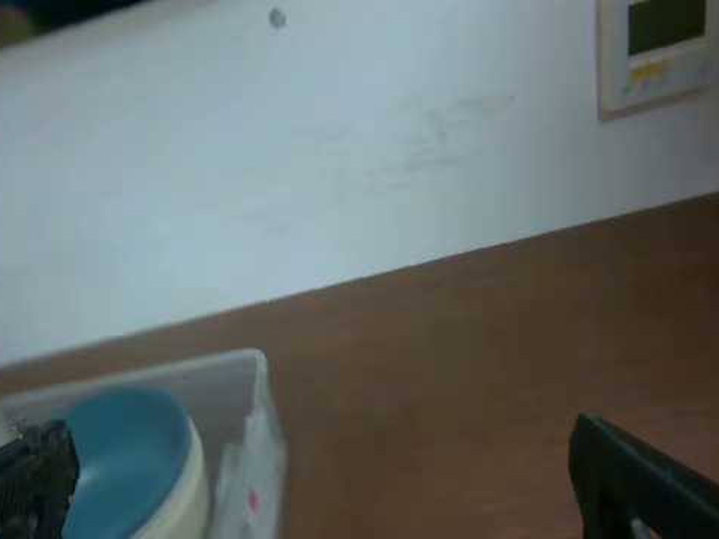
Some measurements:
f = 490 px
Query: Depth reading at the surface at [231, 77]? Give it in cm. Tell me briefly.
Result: Roughly 55 cm.
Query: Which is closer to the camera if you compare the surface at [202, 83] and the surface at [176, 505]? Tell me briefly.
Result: Should be the surface at [176, 505].
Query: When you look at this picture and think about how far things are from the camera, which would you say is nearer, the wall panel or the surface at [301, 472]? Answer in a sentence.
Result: It looks like the surface at [301, 472] is nearer.
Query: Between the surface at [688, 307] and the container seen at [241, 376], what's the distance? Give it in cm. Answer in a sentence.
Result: It comes to 40 cm.
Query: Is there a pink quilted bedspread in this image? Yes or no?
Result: No.
